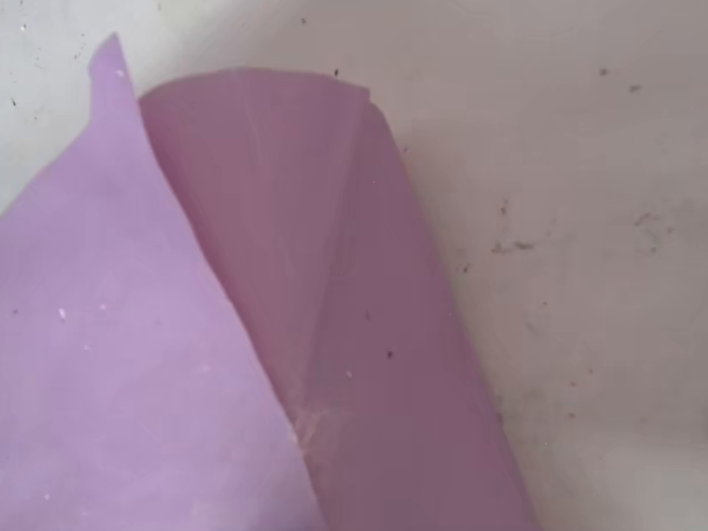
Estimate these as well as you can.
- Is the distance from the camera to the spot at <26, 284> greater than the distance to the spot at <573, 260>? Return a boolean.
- False
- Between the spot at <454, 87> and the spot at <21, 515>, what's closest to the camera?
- The spot at <21, 515> is closest.
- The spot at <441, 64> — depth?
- About 0.16 meters.
